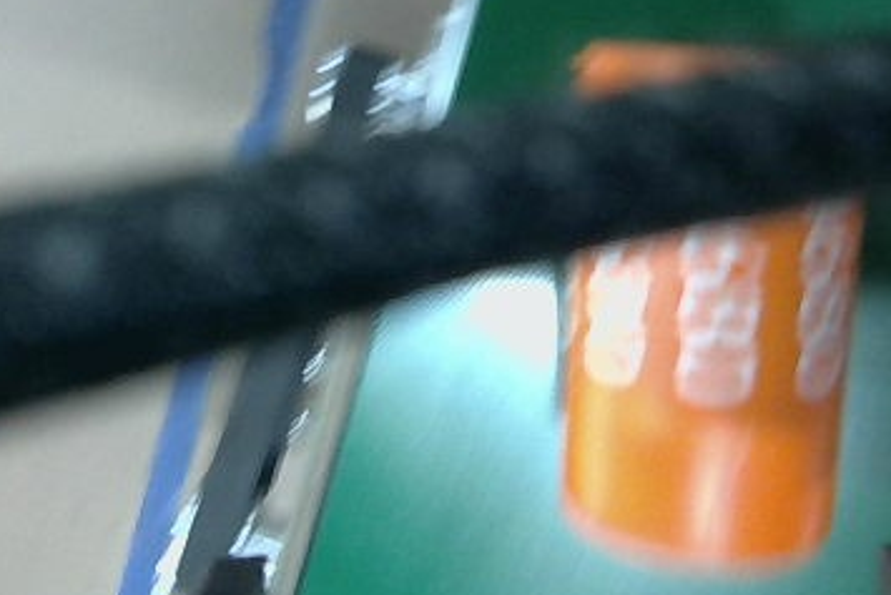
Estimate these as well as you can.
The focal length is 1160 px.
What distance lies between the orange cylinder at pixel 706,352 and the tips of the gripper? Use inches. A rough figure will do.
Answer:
It's 2 inches.
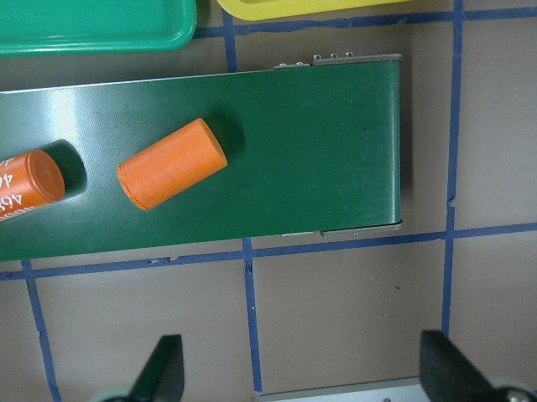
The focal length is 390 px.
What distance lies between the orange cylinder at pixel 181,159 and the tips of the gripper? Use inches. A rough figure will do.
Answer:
It's 8 inches.
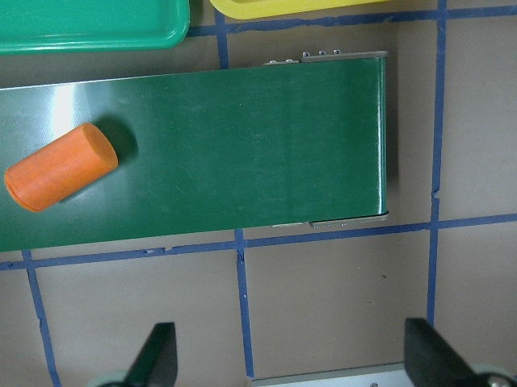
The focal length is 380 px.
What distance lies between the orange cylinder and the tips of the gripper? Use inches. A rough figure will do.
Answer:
It's 10 inches.
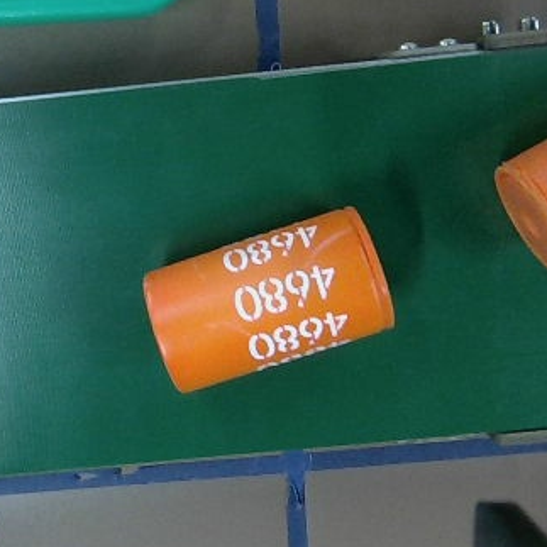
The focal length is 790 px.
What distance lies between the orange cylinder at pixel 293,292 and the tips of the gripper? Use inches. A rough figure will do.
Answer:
It's 5 inches.
